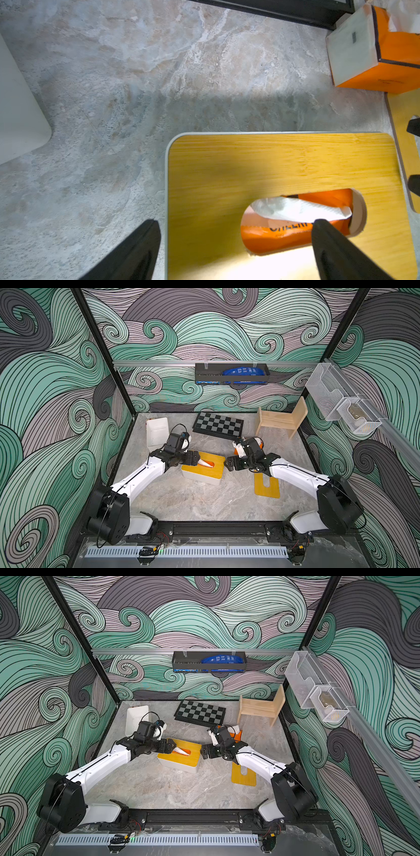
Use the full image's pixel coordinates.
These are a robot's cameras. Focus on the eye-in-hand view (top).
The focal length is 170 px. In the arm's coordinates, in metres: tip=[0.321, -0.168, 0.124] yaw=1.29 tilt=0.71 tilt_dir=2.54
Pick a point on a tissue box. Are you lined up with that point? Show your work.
Tissue box: pixel (258, 166)
Where the gripper would land, going straight down: (224, 213)
Error right in the picture ≈ 0.028 m
Error up in the picture ≈ 0.032 m
Picture right, in the arm's axes = (cos(yaw), sin(yaw)) = (cos(1.29), sin(1.29)) = (0.277, 0.961)
Picture up, in the arm's axes = (-sin(yaw), cos(yaw)) = (-0.961, 0.277)
Move = error right × picture right + error up × picture up = 0.028 × (0.277, 0.961) + 0.032 × (-0.961, 0.277) = (-0.023, 0.036) m
Target = tip + move = (0.321, -0.168) + (-0.023, 0.036) = (0.298, -0.132) m
Length of the move = √((-0.023)² + 0.036²) = 0.043 m
Lined up (within 0.02 m)? 0.043 ≥ 0.02, so no
